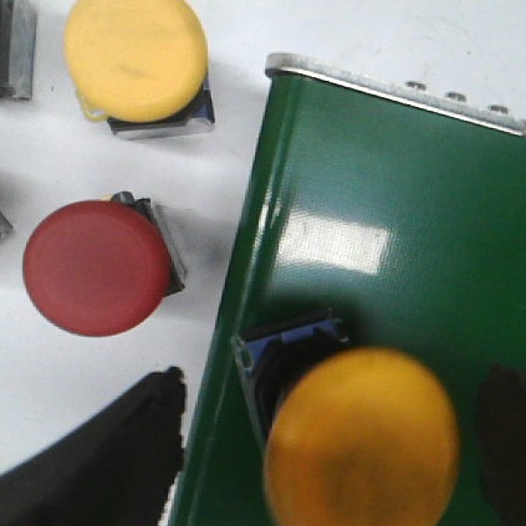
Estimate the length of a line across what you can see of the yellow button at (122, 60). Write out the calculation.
Real size: about 3.7 cm
Endpoints: (66, 60), (207, 60)
Size in pixels = 207 - 66 = 141 px
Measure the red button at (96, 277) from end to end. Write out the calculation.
Real size: about 3.7 cm
Endpoints: (96, 200), (96, 335)
Size in pixels = 335 - 200 = 135 px
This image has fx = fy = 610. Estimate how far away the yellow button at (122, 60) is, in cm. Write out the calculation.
Distance from the camera = focal length * real size / size in pixels = 610 * 3.7 / 141 = 16.0 cm
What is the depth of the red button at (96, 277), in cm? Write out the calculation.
Distance from the camera = focal length * real size / size in pixels = 610 * 3.7 / 135 = 16.7 cm
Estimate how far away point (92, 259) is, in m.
0.168
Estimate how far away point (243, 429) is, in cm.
18.5
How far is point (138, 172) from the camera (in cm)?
24.0
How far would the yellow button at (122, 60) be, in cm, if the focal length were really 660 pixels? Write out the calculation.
Distance from the camera = focal length * real size / size in pixels = 660 * 3.7 / 141 = 17.3 cm
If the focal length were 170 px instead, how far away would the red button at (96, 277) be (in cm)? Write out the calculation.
Distance from the camera = focal length * real size / size in pixels = 170 * 3.7 / 135 = 4.7 cm
